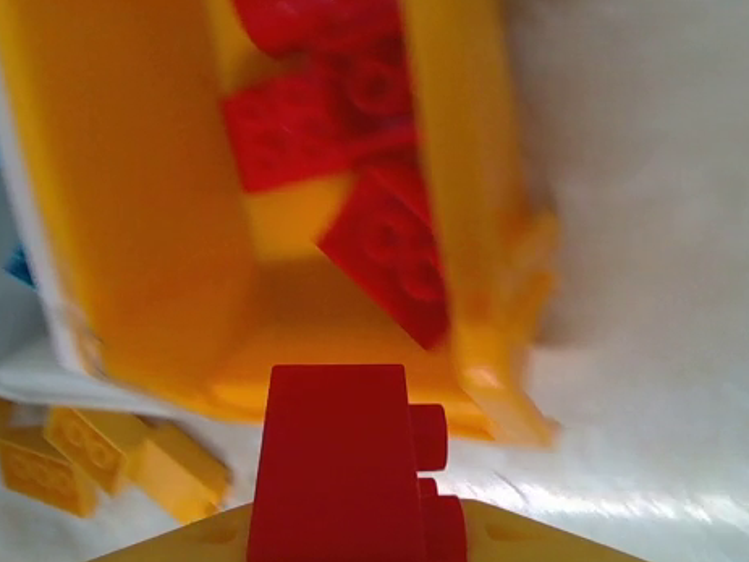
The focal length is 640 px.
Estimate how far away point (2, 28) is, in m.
0.158
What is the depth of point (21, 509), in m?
0.382
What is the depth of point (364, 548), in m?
0.071
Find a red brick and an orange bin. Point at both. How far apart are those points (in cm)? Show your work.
Red brick: pixel (335, 530), depth ≈ 7.3 cm
Orange bin: pixel (114, 172), depth ≈ 18.1 cm
Gap in the image plane ≈ 9.0 cm
Depth gap = 18.1 − 7.3 = 10.8 cm
Straight-line distance = √(gap in the image plane² + depth gap²) = √(9.0² + 10.8²) = 14.1 cm
